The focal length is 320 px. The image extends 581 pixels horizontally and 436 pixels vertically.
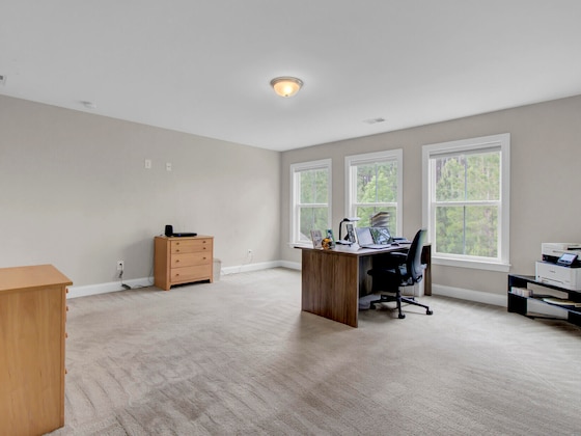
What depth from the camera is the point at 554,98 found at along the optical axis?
11.6 ft

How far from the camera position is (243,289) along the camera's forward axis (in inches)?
189

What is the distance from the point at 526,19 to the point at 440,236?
2970mm

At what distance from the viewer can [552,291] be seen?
11.8 feet

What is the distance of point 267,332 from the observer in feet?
10.1

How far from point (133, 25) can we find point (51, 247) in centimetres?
311

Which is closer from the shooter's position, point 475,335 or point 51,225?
point 475,335

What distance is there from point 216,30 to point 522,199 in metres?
3.78

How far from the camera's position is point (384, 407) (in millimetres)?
1909

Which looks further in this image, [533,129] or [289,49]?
[533,129]

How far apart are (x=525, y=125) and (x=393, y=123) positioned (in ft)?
5.03

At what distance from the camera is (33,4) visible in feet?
6.65

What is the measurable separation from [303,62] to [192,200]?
3327 mm

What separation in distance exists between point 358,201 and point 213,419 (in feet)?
14.2

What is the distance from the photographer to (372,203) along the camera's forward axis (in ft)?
17.4

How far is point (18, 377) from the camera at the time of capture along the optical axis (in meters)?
1.57

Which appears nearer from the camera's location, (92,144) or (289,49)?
(289,49)

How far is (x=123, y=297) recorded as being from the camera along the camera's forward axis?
4235mm

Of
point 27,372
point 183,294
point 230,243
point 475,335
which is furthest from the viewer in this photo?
point 230,243

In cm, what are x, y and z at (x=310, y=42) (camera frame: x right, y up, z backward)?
(15, 132, -243)

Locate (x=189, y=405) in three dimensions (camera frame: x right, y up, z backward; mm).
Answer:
(-601, -1114, -1922)

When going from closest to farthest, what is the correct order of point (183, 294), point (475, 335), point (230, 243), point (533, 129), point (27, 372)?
point (27, 372), point (475, 335), point (533, 129), point (183, 294), point (230, 243)

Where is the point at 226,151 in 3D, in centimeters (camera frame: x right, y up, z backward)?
(-116, 121, -586)
